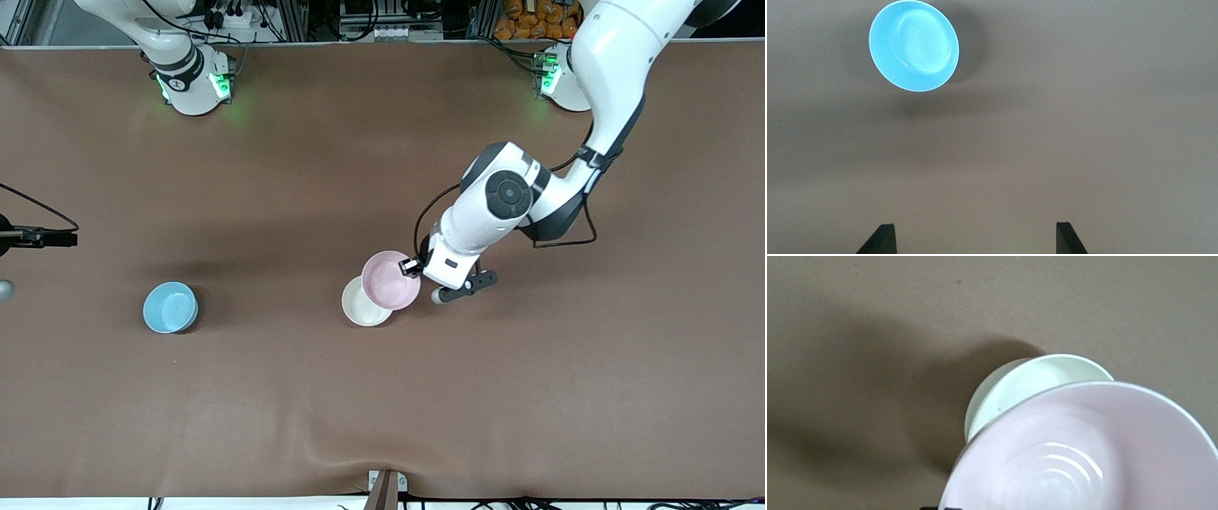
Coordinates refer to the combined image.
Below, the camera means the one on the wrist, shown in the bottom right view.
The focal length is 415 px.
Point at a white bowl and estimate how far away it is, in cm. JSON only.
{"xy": [1022, 389], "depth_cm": 28.4}
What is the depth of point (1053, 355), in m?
0.277
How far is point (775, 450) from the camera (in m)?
0.266
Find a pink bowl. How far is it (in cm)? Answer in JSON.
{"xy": [1102, 505], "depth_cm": 19.7}
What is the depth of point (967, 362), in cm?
28.9
